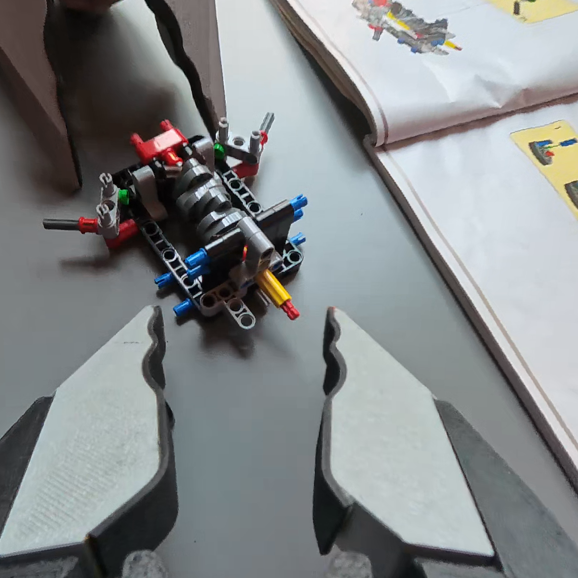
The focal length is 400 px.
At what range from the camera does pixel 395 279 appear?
0.667ft

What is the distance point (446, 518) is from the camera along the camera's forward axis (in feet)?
0.21

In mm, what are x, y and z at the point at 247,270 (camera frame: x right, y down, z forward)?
(-18, -6, 163)

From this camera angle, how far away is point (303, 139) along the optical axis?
0.24 metres

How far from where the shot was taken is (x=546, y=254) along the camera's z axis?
218 millimetres

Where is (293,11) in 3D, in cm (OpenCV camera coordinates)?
(-0.1, -16.6, 27.5)

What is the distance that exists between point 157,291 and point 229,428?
72mm

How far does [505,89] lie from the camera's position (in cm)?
25.7

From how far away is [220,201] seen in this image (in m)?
0.17

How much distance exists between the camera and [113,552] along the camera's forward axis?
0.183 ft

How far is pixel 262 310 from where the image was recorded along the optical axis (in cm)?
18.3

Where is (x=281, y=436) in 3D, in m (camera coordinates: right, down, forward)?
(-0.004, 0.061, 0.157)

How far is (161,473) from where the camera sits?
66 millimetres
